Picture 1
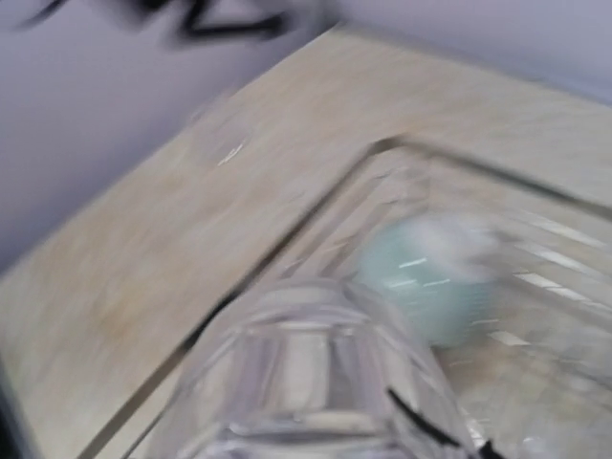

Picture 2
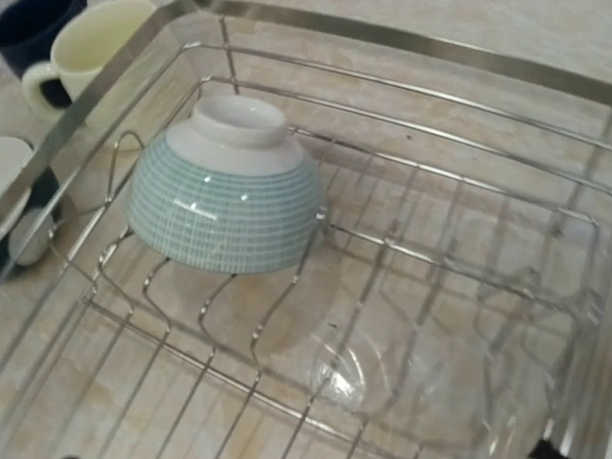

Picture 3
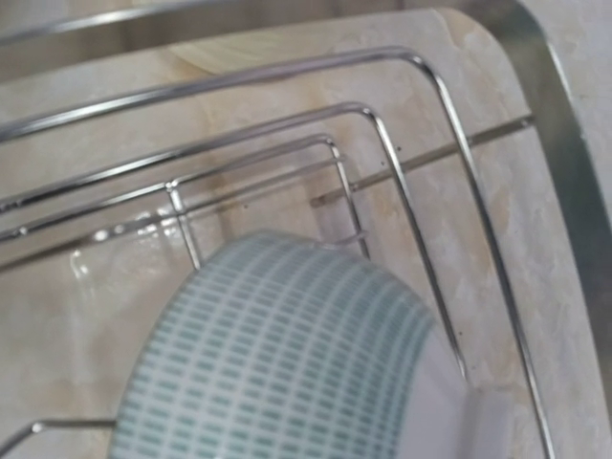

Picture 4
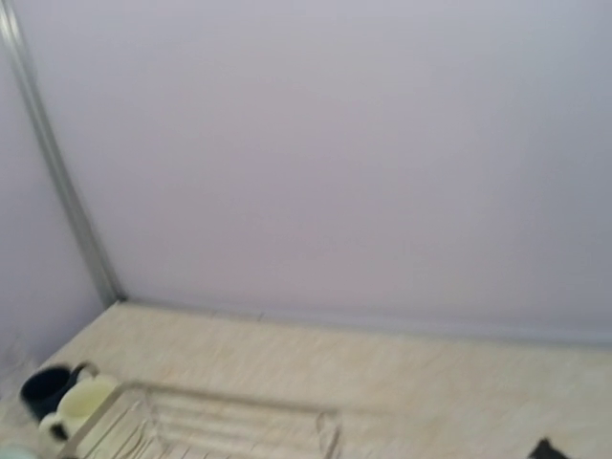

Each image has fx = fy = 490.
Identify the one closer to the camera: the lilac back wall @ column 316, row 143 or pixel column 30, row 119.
the lilac back wall @ column 316, row 143
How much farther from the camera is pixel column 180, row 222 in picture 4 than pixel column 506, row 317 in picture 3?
65.3 centimetres
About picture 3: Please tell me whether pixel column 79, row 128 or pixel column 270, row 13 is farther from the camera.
pixel column 79, row 128
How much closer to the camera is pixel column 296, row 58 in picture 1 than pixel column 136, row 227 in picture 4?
17.8 centimetres
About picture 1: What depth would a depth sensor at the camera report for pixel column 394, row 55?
about 70.9 centimetres
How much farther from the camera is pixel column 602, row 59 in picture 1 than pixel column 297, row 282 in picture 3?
43.7 centimetres
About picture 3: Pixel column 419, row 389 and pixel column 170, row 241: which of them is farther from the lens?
pixel column 170, row 241
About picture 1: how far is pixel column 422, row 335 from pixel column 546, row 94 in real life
about 41.8 centimetres
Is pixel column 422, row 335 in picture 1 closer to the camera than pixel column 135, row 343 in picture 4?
yes
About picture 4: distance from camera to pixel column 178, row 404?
about 69.7 centimetres
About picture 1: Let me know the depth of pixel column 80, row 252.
about 59.5 centimetres
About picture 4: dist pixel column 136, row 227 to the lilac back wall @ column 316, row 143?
about 45.6 centimetres
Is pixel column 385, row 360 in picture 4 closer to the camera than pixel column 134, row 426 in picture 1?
no
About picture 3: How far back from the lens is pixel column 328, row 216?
about 20.5 centimetres
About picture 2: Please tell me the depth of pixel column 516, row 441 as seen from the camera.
about 24.0 centimetres
